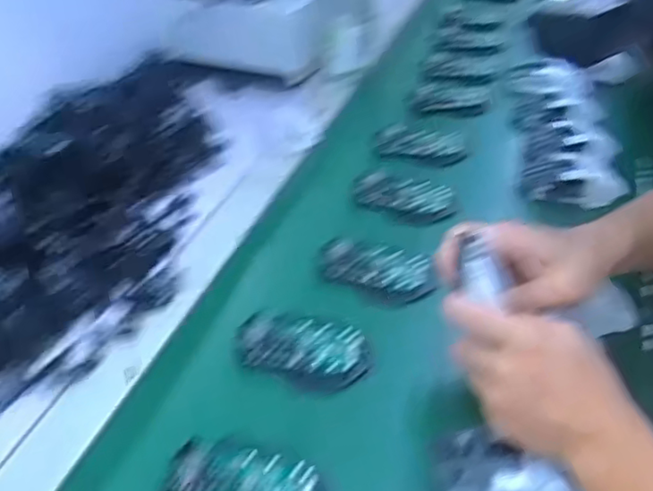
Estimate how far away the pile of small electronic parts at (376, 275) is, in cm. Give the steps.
Opposite edges: (318, 253), (436, 286)
True span: about 12.0 cm
Span in the image = sqrt((436 - 318)^2 + (286 - 253)^2) = 123 px
Focal length: about 640 px
Depth = focal length * true span / span in the image = 640 * 12.0 / 123 = 62.4 cm
